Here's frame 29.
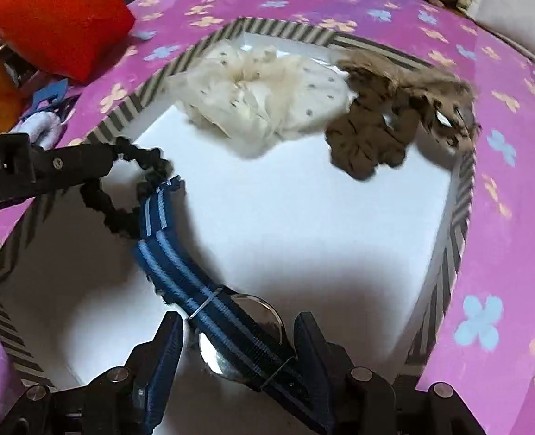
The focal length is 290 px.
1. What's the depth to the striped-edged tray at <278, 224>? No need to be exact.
0.16 m
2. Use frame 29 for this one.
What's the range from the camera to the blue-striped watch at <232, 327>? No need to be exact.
0.12 m
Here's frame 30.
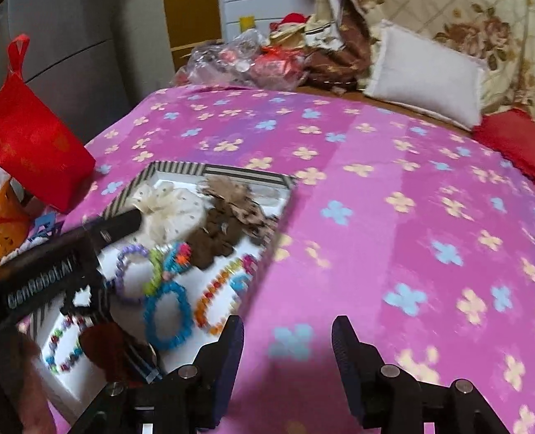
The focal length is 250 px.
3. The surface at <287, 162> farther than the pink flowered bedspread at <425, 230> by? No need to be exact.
0.11 m
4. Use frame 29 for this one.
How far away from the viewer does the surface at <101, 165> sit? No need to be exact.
0.12 m
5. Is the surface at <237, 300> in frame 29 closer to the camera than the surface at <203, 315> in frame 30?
yes
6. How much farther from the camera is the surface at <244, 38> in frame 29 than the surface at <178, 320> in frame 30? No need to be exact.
0.04 m
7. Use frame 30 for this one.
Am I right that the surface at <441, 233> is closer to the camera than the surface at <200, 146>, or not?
yes
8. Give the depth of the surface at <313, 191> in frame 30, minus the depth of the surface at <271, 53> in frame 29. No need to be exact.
0.13 m
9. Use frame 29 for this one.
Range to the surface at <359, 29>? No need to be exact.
0.29 m
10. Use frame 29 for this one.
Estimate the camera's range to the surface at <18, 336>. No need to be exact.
0.11 m
